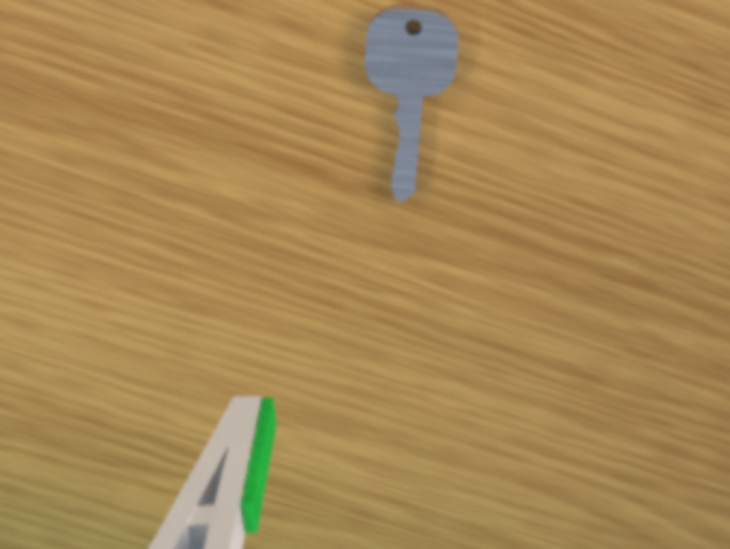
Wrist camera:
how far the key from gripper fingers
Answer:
~11.5 cm
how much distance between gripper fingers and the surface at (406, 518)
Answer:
~18.6 cm
